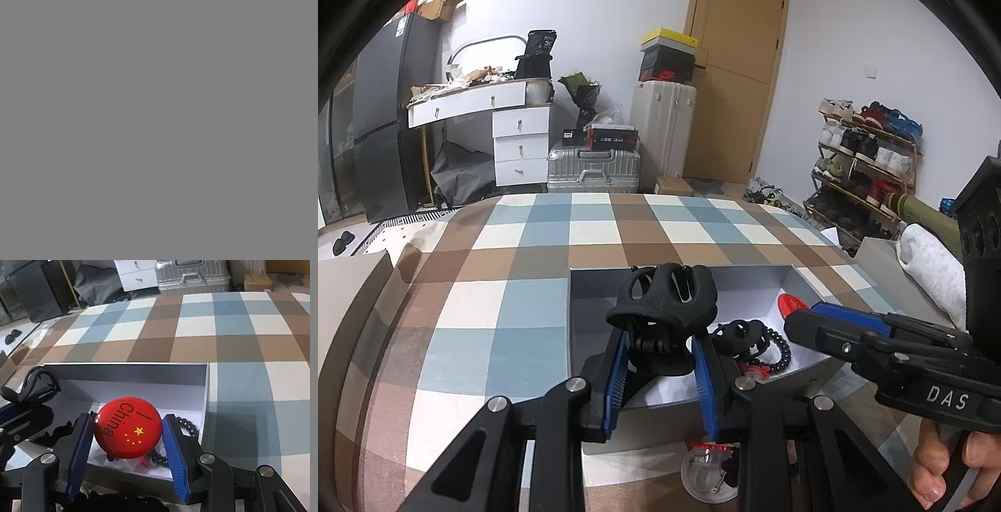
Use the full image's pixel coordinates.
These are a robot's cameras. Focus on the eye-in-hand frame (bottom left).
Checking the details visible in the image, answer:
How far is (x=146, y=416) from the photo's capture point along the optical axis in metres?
0.125

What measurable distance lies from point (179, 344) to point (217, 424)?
0.146 meters

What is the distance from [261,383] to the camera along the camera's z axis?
21.2 centimetres

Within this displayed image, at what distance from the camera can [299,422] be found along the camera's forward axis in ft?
0.546

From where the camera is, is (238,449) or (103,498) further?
(238,449)

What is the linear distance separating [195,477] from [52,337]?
1.469 ft

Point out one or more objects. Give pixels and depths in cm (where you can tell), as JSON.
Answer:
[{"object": "box", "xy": [203, 401]}, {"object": "red badge", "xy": [128, 431], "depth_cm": 11.8}]

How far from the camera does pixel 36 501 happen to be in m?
0.052

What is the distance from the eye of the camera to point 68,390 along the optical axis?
235mm

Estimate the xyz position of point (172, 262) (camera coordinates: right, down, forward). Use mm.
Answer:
(131, -761, 1104)

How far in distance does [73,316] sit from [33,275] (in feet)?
5.280

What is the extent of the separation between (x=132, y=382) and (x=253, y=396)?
0.425 ft

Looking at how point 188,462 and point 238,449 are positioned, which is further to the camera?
point 238,449

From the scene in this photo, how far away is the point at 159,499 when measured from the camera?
145mm

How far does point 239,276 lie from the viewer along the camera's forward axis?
1.214 meters

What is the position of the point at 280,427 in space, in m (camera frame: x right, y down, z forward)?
(0.123, 0.043, 0.169)

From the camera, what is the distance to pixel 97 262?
1.772m
